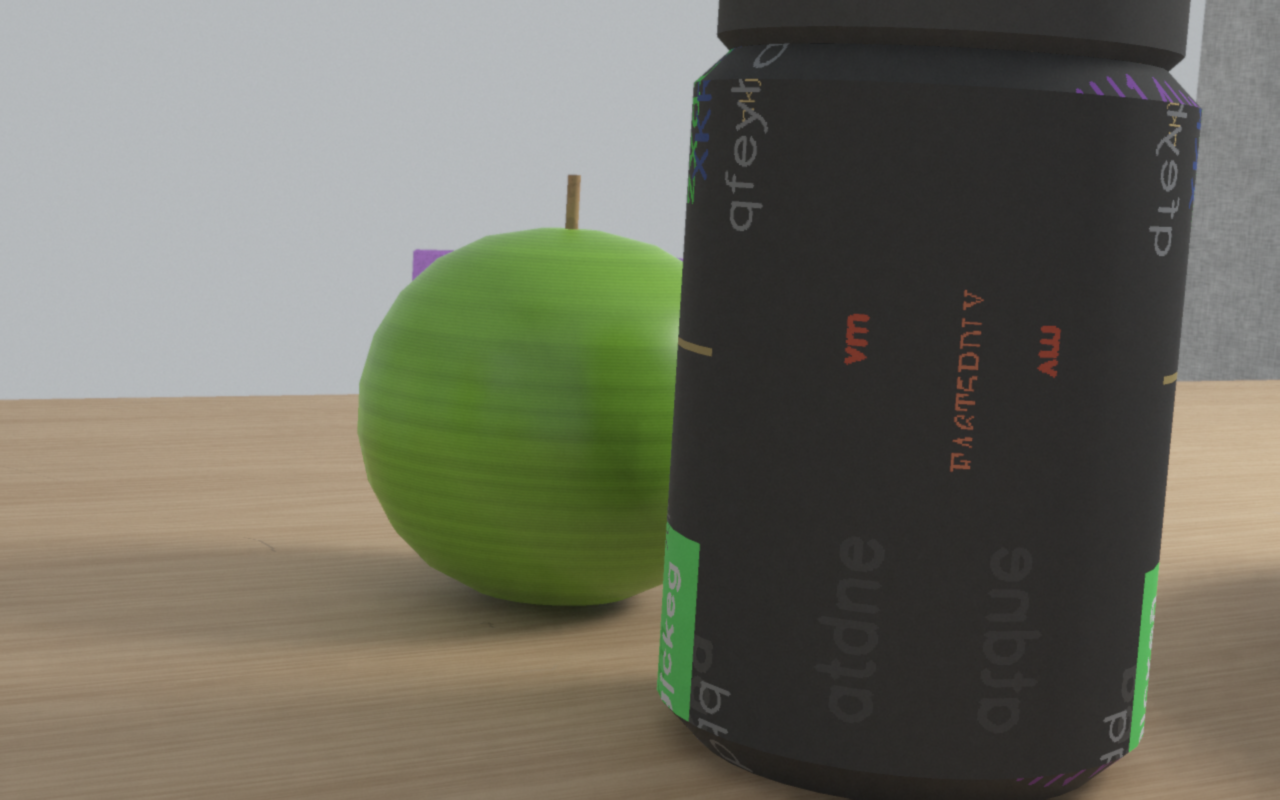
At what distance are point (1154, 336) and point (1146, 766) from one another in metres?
0.067

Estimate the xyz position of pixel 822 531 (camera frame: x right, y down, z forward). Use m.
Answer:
(0.024, 0.017, 0.241)

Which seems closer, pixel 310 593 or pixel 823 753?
pixel 823 753

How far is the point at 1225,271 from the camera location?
2.157m

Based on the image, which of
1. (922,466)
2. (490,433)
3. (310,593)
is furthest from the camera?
(310,593)

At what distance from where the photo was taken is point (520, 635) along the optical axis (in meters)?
0.325

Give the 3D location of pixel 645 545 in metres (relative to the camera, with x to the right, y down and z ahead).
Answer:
(0.001, 0.026, 0.325)

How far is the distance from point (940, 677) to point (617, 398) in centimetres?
9.4

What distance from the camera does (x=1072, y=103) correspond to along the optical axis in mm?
232

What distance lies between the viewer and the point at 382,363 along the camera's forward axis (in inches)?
13.07

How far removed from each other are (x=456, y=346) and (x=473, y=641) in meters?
0.051

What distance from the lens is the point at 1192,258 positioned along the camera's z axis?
219.9 cm

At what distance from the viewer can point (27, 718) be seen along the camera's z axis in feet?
0.863

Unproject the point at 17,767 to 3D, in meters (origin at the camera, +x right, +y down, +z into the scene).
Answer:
(-0.082, 0.048, 0.242)

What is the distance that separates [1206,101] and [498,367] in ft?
6.616

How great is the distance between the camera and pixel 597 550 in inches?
12.68

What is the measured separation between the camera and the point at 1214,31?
2166 mm

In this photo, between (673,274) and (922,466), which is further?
(673,274)

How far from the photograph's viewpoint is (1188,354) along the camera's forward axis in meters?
2.207

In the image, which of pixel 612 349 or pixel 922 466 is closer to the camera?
pixel 922 466

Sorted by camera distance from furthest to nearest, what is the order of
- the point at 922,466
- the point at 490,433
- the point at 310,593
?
1. the point at 310,593
2. the point at 490,433
3. the point at 922,466

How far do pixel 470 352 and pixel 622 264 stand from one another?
0.032m

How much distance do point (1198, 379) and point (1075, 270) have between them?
2.051 metres
